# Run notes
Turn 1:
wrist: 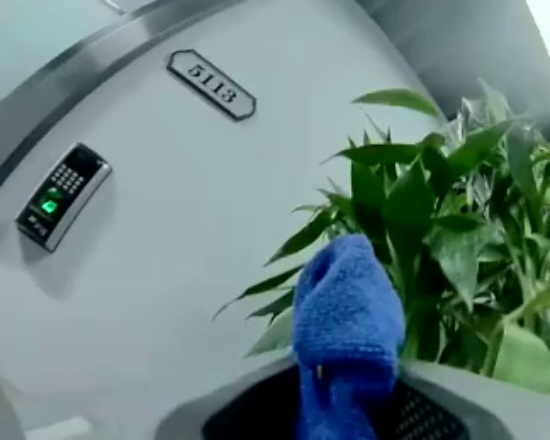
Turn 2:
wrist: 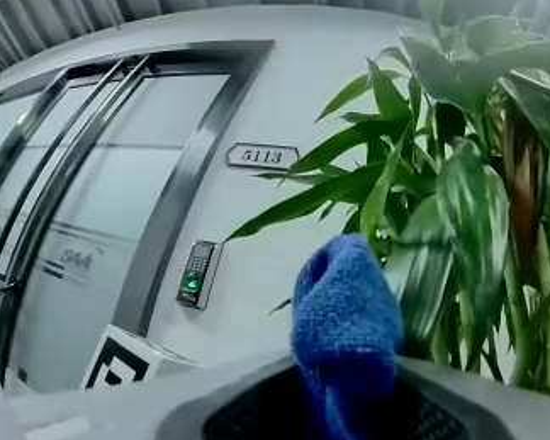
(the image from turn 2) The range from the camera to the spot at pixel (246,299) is 683 mm.
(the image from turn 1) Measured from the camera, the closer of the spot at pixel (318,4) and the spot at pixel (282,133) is the spot at pixel (282,133).
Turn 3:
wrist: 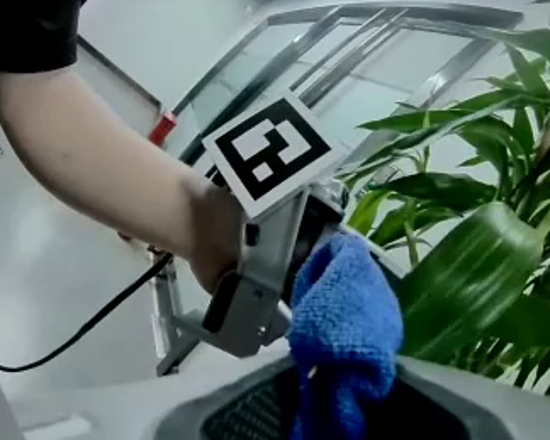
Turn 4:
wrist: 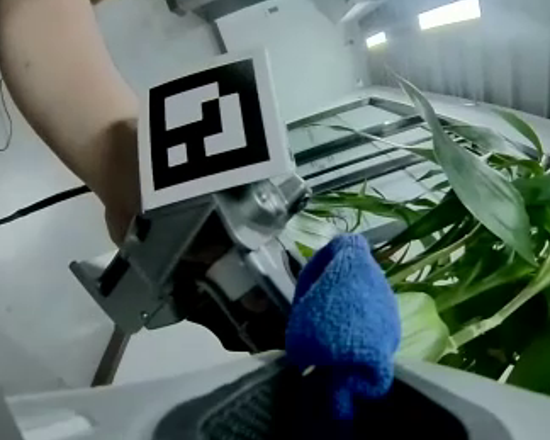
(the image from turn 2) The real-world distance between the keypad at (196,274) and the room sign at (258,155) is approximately 454 mm.
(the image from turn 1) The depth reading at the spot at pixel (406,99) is 384 mm.
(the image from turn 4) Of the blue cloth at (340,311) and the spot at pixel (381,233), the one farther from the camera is the spot at pixel (381,233).
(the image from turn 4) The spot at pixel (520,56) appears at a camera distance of 1392 mm.
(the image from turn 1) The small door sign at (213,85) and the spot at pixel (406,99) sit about 505 mm from each other.
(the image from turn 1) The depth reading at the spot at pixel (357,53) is 1153 mm.
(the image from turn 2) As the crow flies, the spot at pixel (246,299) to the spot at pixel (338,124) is 697 mm.
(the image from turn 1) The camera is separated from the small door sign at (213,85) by 664 mm.
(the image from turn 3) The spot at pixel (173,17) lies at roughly 3904 mm from the camera.
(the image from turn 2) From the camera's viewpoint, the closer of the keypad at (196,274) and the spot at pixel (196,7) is the keypad at (196,274).
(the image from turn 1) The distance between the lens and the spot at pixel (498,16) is 1010 mm.
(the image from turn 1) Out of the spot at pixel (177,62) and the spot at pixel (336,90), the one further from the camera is the spot at pixel (336,90).
